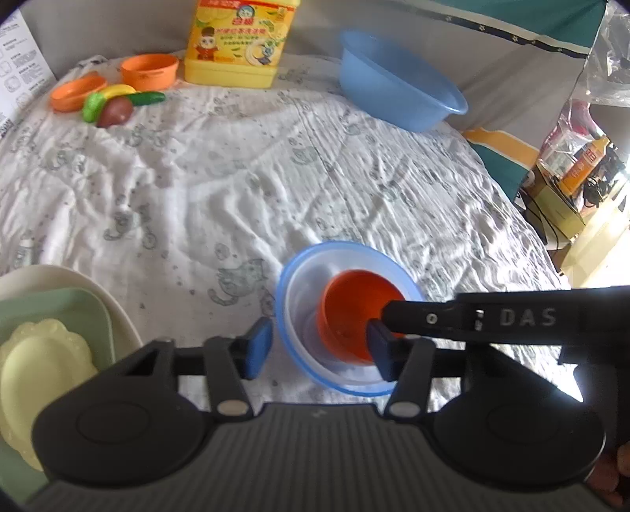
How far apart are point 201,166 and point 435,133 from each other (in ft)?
1.533

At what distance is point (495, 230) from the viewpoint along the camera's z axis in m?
0.361

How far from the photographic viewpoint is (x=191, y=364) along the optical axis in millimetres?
87

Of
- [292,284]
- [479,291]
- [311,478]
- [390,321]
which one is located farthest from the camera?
[479,291]

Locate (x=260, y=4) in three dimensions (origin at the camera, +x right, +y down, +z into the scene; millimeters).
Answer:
(-80, -344, 291)

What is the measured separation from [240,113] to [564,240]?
35.83 inches

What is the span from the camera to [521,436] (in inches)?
1.65

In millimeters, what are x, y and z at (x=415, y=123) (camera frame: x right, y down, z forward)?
(169, -224, 453)

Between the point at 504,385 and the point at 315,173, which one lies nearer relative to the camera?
the point at 504,385

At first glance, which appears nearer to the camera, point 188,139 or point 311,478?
point 311,478

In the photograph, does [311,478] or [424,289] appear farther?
[424,289]

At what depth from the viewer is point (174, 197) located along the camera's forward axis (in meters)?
0.229

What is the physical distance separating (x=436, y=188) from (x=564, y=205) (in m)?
0.561

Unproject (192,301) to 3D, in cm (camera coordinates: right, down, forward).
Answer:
(-8.4, 3.3, 18.3)

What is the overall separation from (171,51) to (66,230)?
45.5cm

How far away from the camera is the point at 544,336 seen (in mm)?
72

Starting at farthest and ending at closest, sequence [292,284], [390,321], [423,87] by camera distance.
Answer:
[423,87] > [292,284] > [390,321]

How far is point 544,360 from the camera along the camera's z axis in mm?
250

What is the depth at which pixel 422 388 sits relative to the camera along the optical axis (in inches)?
2.70

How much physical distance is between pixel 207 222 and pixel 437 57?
0.644 meters

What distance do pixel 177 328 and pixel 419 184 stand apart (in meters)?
0.337

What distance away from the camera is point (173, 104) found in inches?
12.36

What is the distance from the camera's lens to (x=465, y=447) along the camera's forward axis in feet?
0.144
